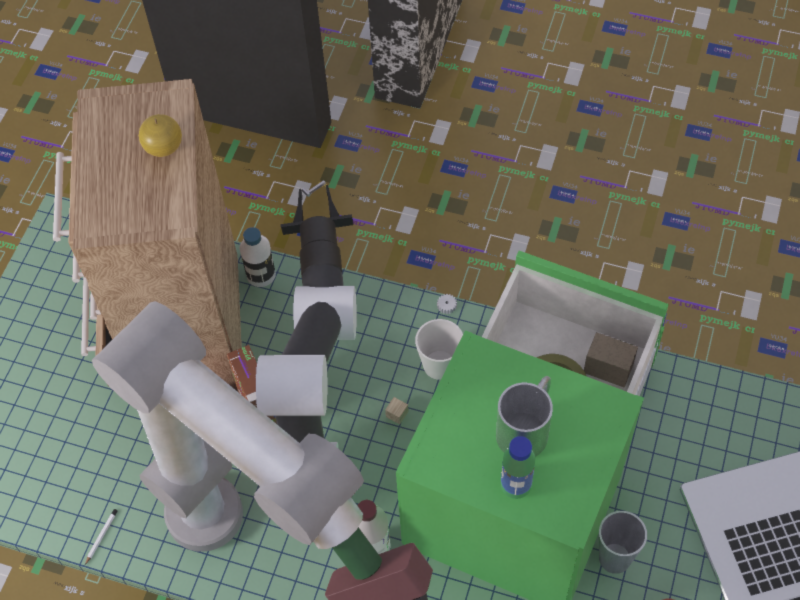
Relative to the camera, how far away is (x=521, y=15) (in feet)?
11.696

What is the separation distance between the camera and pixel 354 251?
10.499 feet

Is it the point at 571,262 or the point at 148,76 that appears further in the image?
the point at 148,76

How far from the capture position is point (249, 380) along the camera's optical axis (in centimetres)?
210.9

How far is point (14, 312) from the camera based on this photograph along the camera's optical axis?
7.790 feet

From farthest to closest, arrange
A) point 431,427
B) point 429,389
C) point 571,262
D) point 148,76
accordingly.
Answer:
point 148,76 > point 571,262 > point 429,389 > point 431,427

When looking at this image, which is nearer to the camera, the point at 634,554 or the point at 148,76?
the point at 634,554

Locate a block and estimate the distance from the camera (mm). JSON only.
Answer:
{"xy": [396, 410], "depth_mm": 2222}

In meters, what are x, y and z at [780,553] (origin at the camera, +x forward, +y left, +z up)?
(2.092, -0.602, -0.401)

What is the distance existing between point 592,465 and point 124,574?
2.569 ft

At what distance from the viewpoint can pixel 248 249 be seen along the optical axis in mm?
2297

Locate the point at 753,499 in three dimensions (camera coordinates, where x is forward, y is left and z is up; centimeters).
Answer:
(214.0, -57.2, -32.3)

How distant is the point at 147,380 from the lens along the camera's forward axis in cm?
159.4

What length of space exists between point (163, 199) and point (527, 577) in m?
0.781

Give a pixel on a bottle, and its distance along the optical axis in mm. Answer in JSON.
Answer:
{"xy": [518, 468], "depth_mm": 1771}

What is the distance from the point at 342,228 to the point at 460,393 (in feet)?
4.432

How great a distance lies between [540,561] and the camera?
6.288 ft

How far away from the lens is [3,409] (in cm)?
227.7

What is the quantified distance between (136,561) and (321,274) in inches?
21.80
